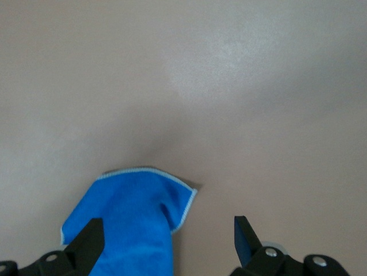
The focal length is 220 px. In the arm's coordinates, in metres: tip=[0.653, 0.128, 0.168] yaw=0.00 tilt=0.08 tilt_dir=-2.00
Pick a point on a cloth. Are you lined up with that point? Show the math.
Cloth: pixel (129, 222)
Where the gripper would land: (180, 158)
Gap right in the image ≈ -0.081 m
Gap up in the image ≈ -0.100 m
Image right, in the arm's axes = (cos(yaw), sin(yaw)) = (cos(0.00), sin(0.00)) = (1.000, 0.000)
Image up, in the arm's axes = (-sin(yaw), cos(yaw)) = (0.000, 1.000)
Move = gap right · image right + gap up · image up = -0.081 · (1.000, 0.000) + (-0.100) · (0.000, 1.000) = (-0.081, -0.100) m
New position = tip + move = (0.653, 0.128) + (-0.081, -0.100) = (0.572, 0.028) m
Length of the move = √((-0.081)² + (-0.100)²) = 0.129 m
Lined up (within 0.02 m)? 0.129 ≥ 0.02, so no
